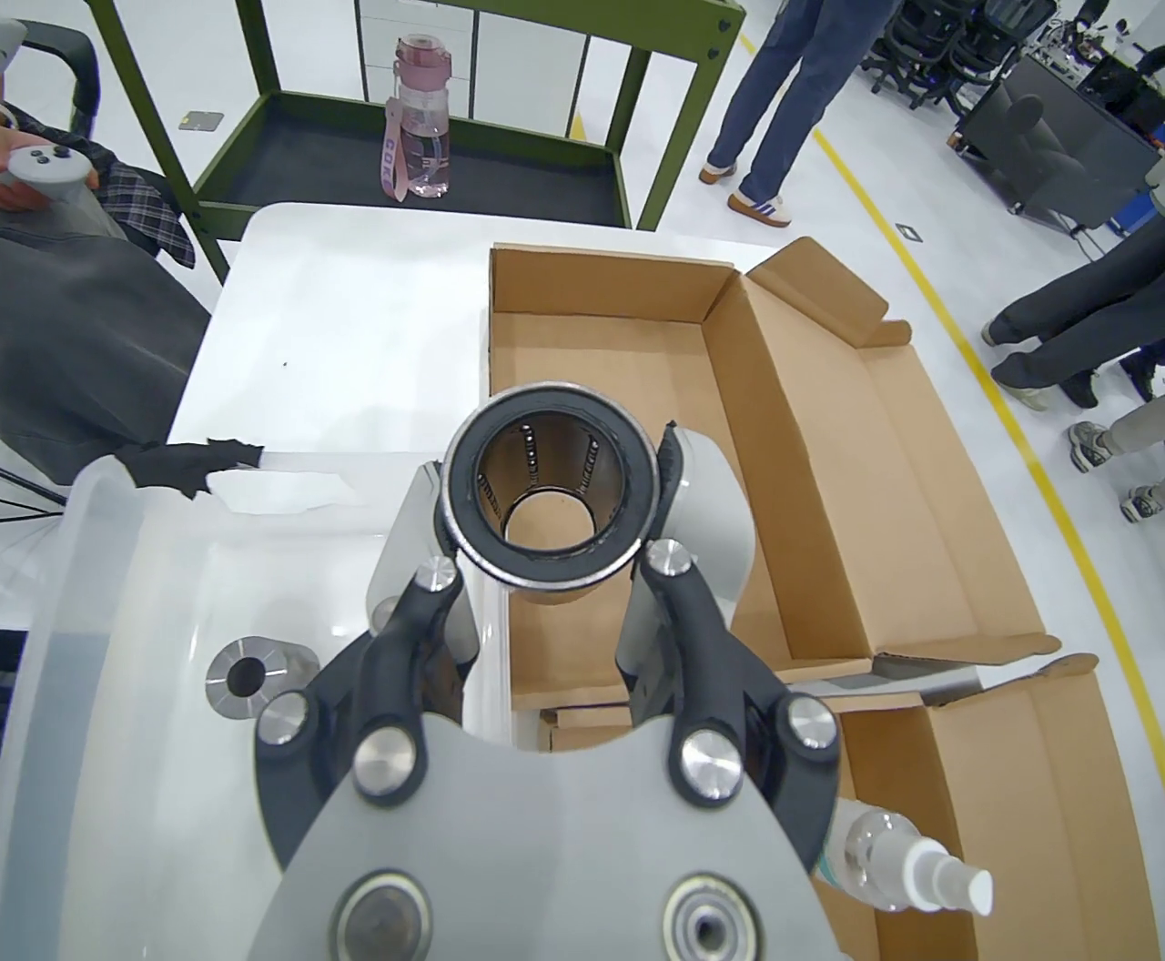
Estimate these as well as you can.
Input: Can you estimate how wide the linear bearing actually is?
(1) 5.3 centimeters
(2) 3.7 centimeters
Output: 1
